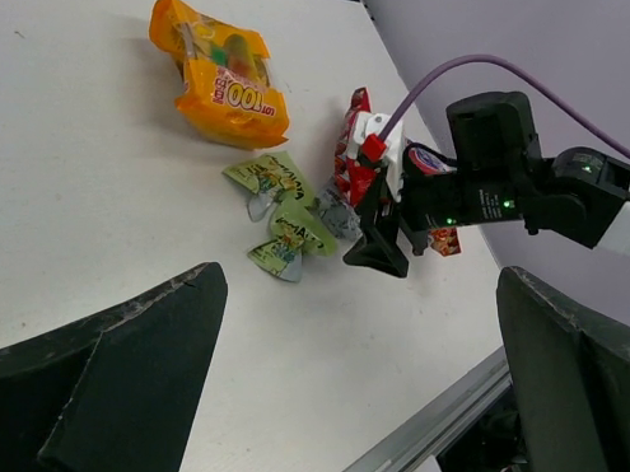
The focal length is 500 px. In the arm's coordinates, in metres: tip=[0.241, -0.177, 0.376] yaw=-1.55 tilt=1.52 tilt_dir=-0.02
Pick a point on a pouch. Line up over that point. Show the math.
Pouch: at (219, 88)
Spot straight below the gripper: (66, 454)
Offset right in the picture ≈ 0.009 m
Offset up in the picture ≈ 0.333 m
Picture right, in the arm's axes = (cos(yaw), sin(yaw)) = (cos(-1.55), sin(-1.55)) = (0.021, -1.000)
Picture up, in the arm's axes = (-sin(yaw), cos(yaw)) = (1.000, 0.021)
Move = offset right * picture right + offset up * picture up = 0.009 * (0.021, -1.000) + 0.333 * (1.000, 0.021) = (0.333, -0.002) m
Target = tip + move = (0.241, -0.177) + (0.333, -0.002) = (0.574, -0.179) m
Length of the move = sqrt(0.333^2 + (-0.002)^2) = 0.333 m
Lined up already (within 0.02 m)? 0.333 >= 0.02, so no
